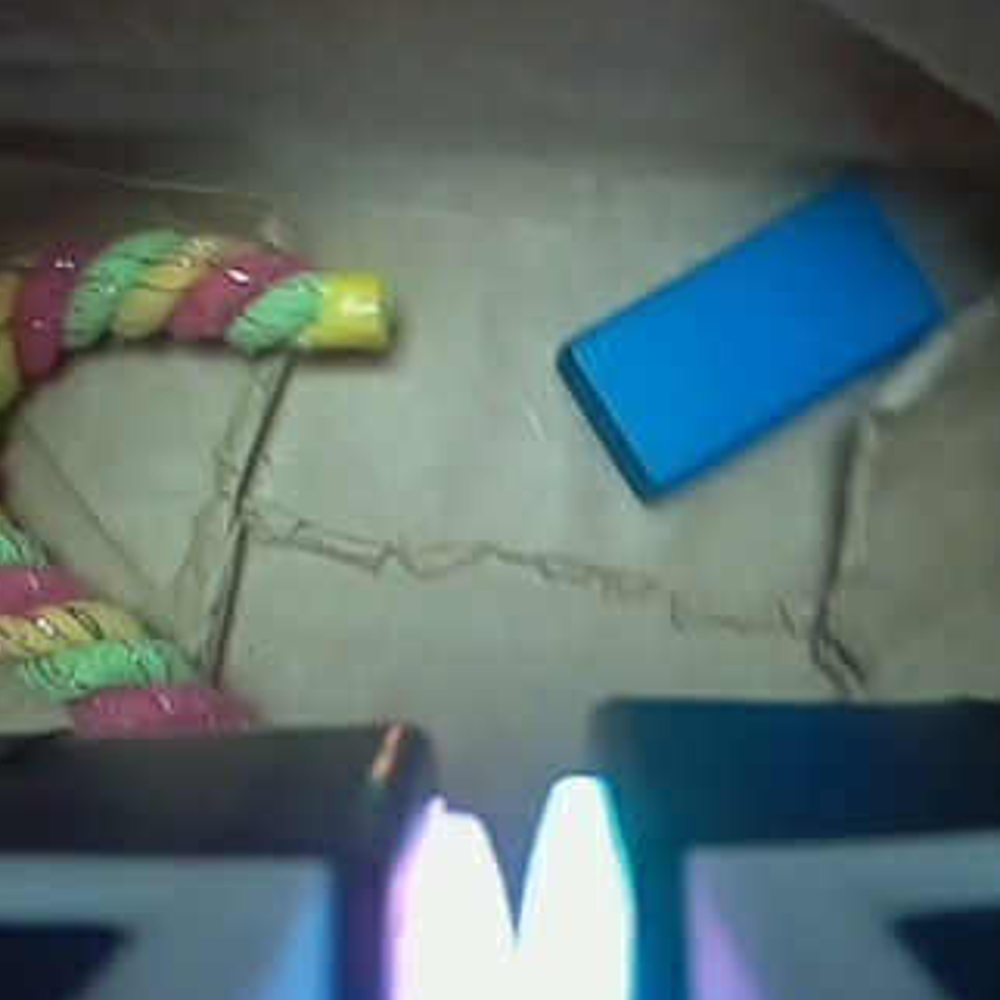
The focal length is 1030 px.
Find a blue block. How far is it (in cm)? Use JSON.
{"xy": [718, 355], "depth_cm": 16.9}
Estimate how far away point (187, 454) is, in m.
0.17
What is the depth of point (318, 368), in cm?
17.6
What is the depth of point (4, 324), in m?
0.17
